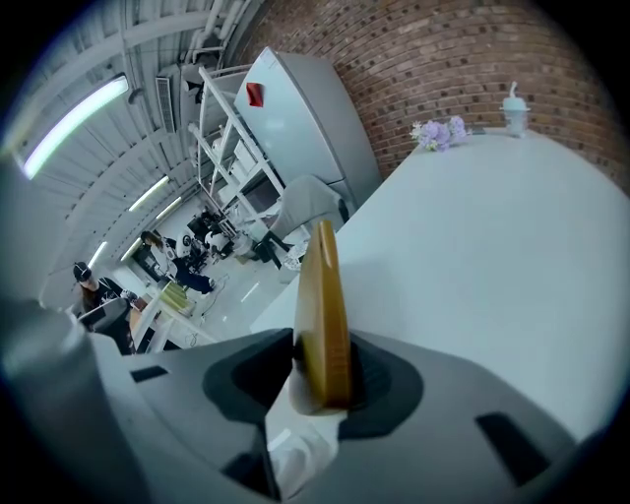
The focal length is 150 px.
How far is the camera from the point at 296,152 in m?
0.813

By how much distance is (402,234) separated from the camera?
18.7cm

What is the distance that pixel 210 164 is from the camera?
226.6 cm

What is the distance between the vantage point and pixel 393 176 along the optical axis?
334mm

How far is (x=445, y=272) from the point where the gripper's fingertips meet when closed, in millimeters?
143

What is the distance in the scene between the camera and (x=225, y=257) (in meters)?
3.498

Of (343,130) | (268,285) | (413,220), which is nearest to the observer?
(413,220)

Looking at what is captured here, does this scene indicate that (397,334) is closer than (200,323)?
Yes

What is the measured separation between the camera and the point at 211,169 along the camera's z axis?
253.2cm

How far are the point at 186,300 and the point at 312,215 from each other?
295.1 centimetres

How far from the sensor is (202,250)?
415.8 cm

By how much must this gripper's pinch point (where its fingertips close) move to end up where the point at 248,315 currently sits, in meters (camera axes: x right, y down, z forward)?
(-0.747, 0.648, 1.431)

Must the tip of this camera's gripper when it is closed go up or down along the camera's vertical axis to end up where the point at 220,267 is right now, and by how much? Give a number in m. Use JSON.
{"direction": "down", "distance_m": 0.261}

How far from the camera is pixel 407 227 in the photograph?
0.191 metres

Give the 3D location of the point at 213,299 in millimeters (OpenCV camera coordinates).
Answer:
(-1766, 796, 2226)

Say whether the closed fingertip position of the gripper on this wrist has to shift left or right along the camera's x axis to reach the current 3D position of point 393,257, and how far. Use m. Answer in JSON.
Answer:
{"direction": "right", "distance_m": 0.102}

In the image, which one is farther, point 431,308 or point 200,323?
point 200,323

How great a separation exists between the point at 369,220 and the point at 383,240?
0.063m

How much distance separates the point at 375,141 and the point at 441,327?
1392mm

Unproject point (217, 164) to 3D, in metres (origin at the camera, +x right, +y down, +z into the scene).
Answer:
(-1.271, -1.161, 1.554)

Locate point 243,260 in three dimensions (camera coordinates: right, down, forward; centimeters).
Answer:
(-129.0, 11.6, 253.5)

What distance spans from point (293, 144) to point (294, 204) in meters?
0.383

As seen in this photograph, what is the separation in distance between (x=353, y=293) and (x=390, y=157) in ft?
4.373

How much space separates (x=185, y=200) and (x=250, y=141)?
4.818m

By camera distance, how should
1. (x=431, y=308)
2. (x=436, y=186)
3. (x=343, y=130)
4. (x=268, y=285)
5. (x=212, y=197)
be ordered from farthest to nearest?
(x=212, y=197) → (x=268, y=285) → (x=343, y=130) → (x=436, y=186) → (x=431, y=308)

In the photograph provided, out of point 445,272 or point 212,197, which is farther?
point 212,197

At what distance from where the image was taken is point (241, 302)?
1776 millimetres
